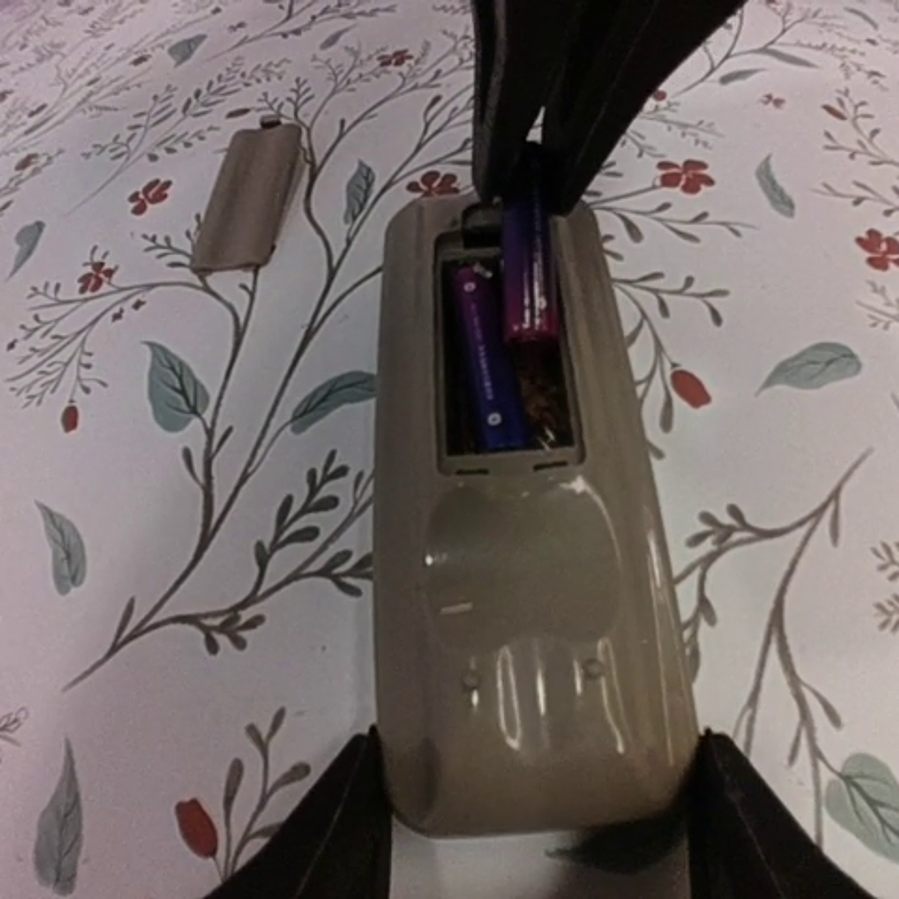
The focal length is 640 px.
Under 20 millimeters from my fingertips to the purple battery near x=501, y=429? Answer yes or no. No
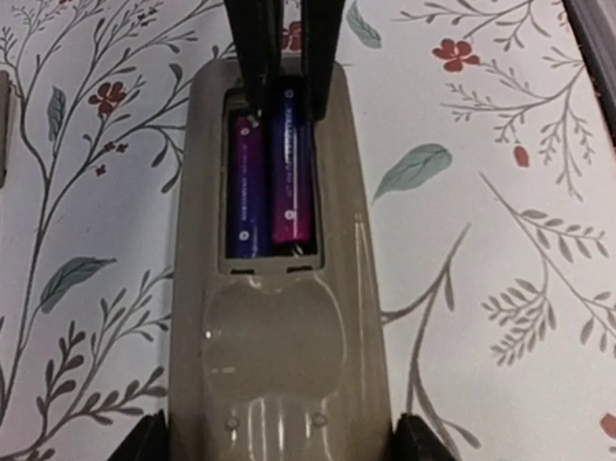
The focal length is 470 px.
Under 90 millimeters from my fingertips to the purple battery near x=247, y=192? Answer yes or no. Yes
